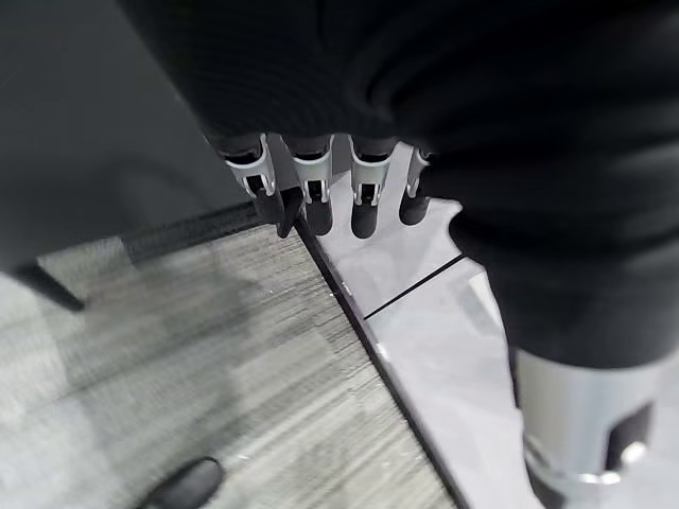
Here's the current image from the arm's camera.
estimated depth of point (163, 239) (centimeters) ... 66.1
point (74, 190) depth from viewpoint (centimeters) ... 31.5
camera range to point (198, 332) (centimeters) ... 62.7
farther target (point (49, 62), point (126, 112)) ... point (126, 112)
